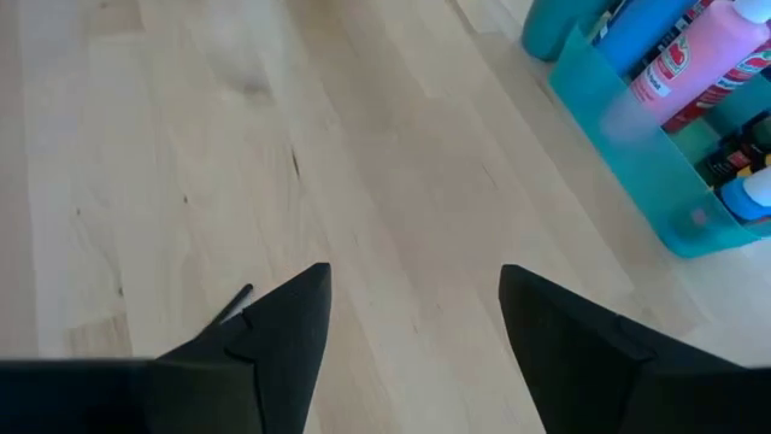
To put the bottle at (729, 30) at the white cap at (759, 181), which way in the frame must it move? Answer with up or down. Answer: down
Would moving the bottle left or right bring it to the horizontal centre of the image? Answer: left
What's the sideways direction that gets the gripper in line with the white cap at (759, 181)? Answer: right
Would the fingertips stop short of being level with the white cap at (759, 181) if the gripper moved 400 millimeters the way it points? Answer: no
